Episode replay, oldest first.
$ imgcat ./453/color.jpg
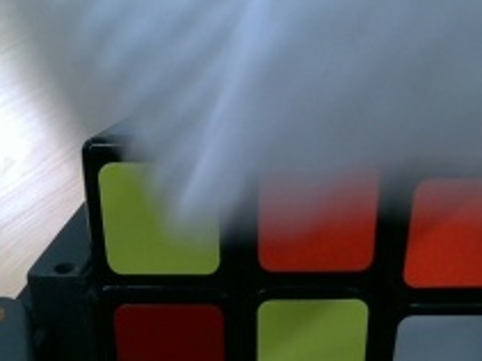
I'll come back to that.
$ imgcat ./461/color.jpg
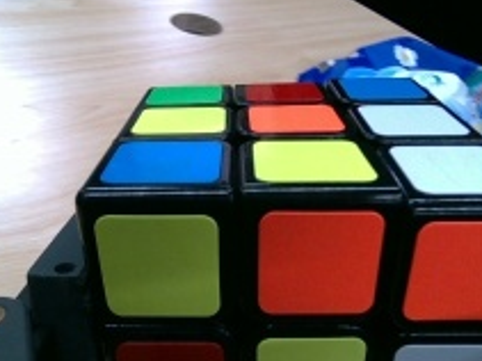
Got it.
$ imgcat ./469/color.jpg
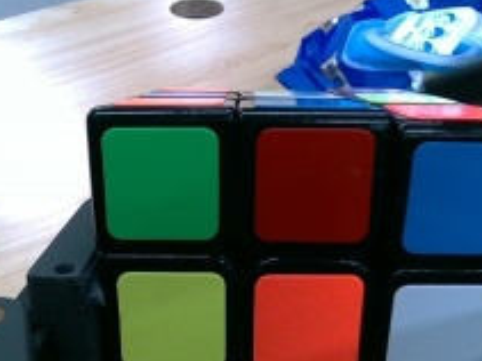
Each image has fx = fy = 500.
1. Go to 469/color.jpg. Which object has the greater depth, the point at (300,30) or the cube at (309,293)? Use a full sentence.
Between the point at (300,30) and the cube at (309,293), the one lying at greater depth is the point at (300,30).
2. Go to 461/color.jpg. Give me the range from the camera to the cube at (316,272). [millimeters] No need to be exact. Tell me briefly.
The depth at the cube at (316,272) is 64 mm.
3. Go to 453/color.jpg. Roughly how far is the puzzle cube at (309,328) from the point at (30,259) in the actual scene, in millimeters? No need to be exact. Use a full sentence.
A straight line from the puzzle cube at (309,328) to the point at (30,259) would be 176 mm long.
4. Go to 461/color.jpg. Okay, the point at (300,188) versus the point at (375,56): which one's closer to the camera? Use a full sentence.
The nearer to the camera, of the point at (300,188) and the point at (375,56), is the point at (300,188).
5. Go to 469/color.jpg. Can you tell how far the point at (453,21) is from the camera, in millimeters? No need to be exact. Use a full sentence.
The z-distance from the camera to the point at (453,21) is 323 mm.
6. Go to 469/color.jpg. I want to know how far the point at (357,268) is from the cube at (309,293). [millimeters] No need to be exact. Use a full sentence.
distance from the point at (357,268) to the cube at (309,293) is roughly 8 mm
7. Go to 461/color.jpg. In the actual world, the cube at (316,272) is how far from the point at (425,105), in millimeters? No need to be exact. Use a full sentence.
From the cube at (316,272) to the point at (425,105) it is 41 mm.
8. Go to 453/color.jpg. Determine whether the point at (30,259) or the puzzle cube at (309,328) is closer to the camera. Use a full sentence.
In the depth comparison of the point at (30,259) and the puzzle cube at (309,328), the closer one is the puzzle cube at (309,328).
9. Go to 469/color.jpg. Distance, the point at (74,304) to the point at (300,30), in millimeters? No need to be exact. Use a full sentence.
A straight line from the point at (74,304) to the point at (300,30) would be 397 mm long.
